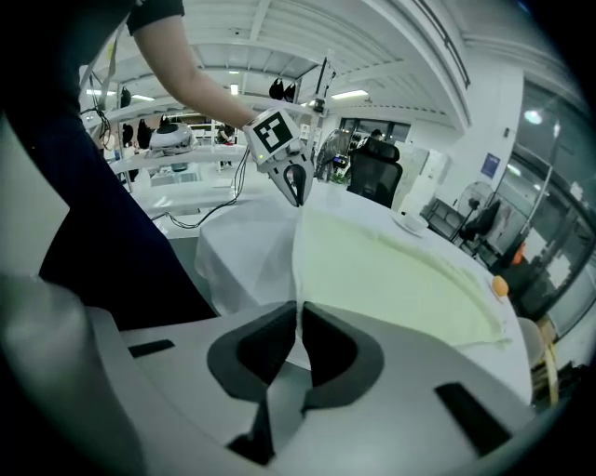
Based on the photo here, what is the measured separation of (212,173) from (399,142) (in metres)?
4.490

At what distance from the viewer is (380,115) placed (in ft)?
9.794

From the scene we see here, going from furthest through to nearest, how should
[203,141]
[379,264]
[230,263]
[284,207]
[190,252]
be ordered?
[203,141], [190,252], [284,207], [379,264], [230,263]

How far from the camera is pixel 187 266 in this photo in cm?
87.0

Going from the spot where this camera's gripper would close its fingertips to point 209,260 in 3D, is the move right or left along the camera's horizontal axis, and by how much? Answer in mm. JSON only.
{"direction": "left", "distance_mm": 171}

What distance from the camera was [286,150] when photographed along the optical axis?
234 millimetres

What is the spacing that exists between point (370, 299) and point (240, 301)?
19.6 cm

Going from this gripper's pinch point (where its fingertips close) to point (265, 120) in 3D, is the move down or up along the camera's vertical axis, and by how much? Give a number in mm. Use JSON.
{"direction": "up", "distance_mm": 232}

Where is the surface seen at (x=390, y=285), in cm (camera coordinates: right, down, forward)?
(16.0, 9.0, 21.7)

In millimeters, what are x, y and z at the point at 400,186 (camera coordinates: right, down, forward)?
(2269, -1113, 2683)

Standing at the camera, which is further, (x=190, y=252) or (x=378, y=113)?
(x=378, y=113)

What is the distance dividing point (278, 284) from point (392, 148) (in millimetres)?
1393

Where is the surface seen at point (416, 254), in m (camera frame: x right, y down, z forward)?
(0.304, 0.049, 0.304)

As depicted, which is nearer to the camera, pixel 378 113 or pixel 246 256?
pixel 246 256

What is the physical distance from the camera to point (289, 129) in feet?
0.660

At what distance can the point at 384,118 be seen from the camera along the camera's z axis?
2946 millimetres

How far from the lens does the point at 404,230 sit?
45.0 centimetres

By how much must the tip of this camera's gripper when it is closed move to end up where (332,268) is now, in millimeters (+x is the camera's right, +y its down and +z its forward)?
(63, 4, 128)

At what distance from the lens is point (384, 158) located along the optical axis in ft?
3.312

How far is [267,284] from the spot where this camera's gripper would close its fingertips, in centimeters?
10.6

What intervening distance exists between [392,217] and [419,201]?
2846 millimetres

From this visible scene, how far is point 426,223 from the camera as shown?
17.10 inches

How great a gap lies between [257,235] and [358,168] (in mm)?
1113

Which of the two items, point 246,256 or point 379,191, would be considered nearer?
point 246,256

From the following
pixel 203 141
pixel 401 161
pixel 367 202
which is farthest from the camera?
pixel 203 141

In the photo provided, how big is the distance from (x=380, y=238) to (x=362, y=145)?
1.048m

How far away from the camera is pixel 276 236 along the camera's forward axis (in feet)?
0.958
